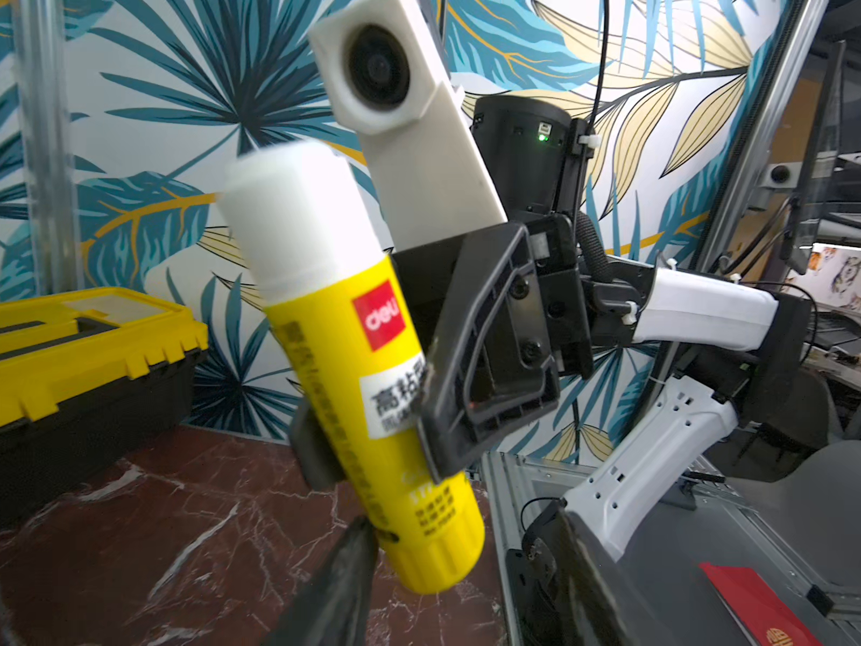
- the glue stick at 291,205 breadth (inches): 0.9
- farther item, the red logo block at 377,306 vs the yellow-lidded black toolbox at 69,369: yellow-lidded black toolbox
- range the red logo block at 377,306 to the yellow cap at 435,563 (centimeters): 5.4
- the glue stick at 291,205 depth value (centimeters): 5.7
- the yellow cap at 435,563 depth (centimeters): 7.9
